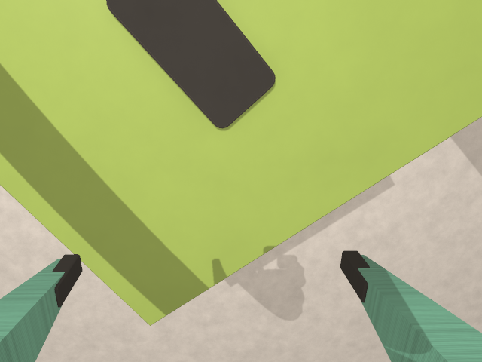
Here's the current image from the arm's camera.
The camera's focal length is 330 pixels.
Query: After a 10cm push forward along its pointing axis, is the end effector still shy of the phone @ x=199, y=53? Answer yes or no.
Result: Yes.
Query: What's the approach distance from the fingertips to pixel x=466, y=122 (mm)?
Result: Roughly 242mm.
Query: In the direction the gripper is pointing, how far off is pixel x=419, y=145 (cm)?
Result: Roughly 24.1cm.
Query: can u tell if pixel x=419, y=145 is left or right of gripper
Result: Right.
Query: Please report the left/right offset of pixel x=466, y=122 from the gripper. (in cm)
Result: Right 26.4cm.
